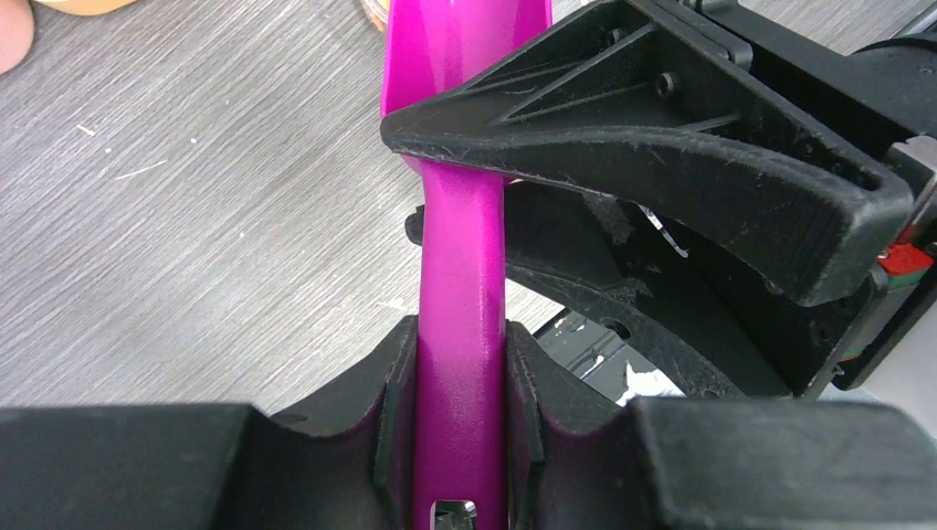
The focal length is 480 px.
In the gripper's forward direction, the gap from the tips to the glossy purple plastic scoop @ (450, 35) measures 6.8cm.
